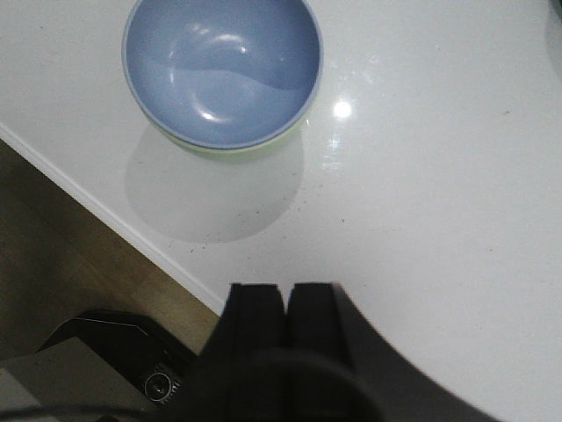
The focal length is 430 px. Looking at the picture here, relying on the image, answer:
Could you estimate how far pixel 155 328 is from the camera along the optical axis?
98.6cm

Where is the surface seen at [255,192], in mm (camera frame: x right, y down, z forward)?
(-18, -7, 339)

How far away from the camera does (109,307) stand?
1.015 metres

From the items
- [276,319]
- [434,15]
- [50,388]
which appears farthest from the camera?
[50,388]

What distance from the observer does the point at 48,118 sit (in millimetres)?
361

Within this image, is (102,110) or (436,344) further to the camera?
(102,110)

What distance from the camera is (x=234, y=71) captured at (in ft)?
1.151

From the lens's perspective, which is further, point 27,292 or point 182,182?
point 27,292

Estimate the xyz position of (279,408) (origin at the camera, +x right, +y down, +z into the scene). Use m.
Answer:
(0.000, 0.035, 0.074)

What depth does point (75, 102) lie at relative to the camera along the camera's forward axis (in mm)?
367

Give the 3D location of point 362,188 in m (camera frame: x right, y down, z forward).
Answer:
(0.066, -0.010, 0.340)

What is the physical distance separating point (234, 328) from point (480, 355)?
0.264 m

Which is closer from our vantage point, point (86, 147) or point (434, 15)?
point (86, 147)

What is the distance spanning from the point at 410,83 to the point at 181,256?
0.239 m

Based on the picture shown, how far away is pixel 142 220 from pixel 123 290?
0.772m

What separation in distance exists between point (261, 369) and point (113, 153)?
30.6cm

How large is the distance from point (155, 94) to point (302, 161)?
122 mm

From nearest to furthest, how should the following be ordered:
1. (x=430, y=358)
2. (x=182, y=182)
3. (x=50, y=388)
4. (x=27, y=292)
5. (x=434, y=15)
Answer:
1. (x=430, y=358)
2. (x=182, y=182)
3. (x=434, y=15)
4. (x=50, y=388)
5. (x=27, y=292)

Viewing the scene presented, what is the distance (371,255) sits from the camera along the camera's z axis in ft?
1.054

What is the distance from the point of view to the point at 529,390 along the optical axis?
29.0 centimetres

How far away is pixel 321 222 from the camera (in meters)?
0.330

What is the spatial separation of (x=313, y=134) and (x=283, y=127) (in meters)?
0.075

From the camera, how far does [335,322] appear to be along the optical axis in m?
0.095
